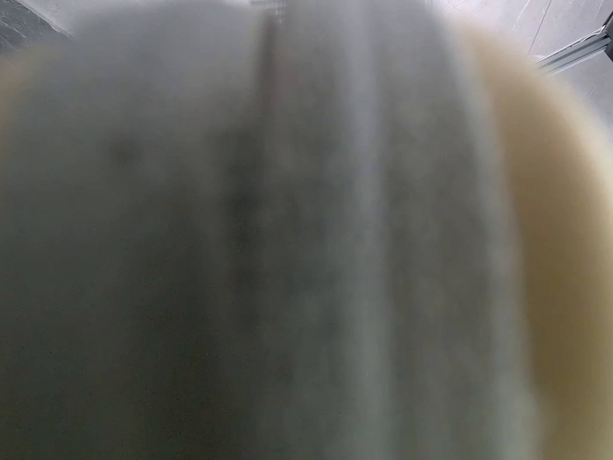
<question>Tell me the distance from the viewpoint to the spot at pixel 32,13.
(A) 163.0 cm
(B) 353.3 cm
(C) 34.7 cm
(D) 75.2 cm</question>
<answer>(C) 34.7 cm</answer>
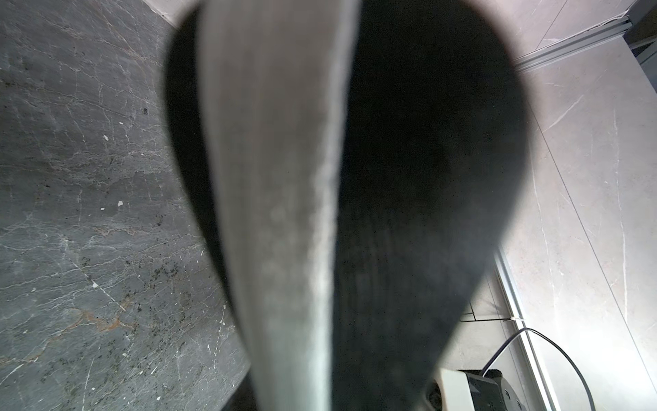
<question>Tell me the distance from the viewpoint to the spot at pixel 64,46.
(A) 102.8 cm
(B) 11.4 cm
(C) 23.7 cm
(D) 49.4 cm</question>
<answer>(C) 23.7 cm</answer>
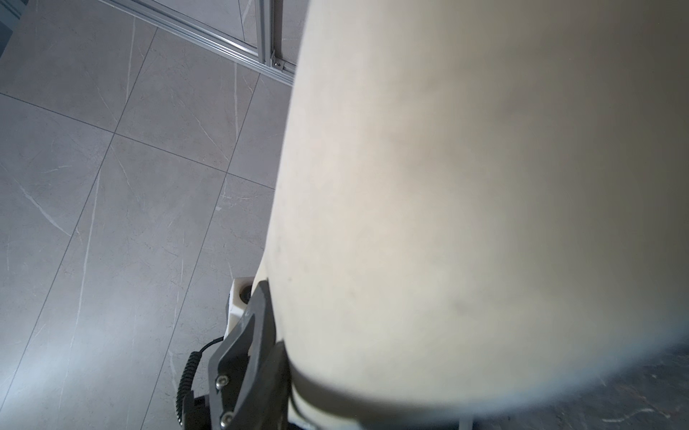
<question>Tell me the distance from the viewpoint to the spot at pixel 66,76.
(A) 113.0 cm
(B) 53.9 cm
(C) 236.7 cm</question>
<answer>(B) 53.9 cm</answer>
